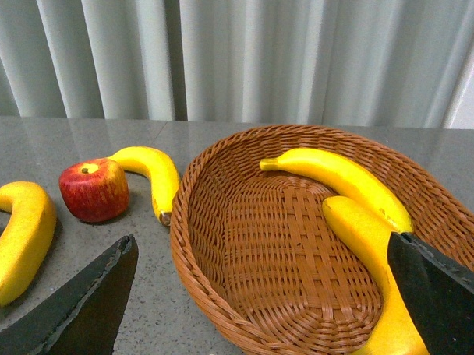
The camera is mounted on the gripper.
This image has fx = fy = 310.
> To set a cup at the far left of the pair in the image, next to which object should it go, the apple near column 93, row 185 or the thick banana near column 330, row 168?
the apple
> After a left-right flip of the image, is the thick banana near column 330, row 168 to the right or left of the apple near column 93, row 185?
left
